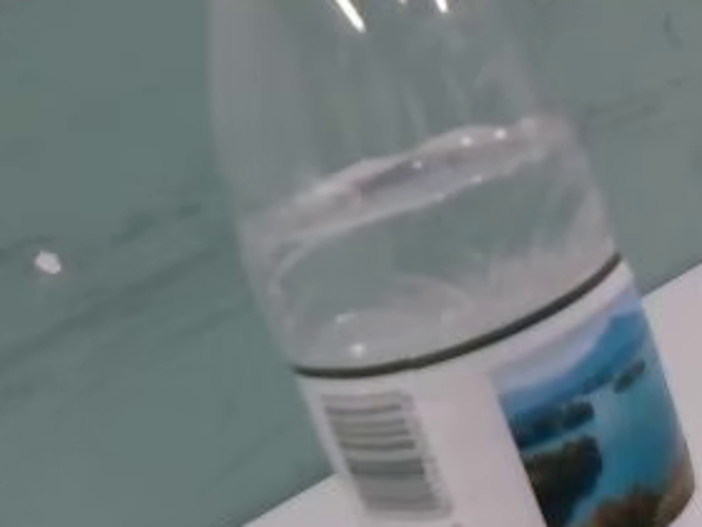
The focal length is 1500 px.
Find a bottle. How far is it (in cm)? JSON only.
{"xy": [442, 284], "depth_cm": 25.2}
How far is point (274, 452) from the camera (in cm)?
59.0
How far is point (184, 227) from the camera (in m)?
0.56
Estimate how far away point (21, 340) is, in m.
0.54
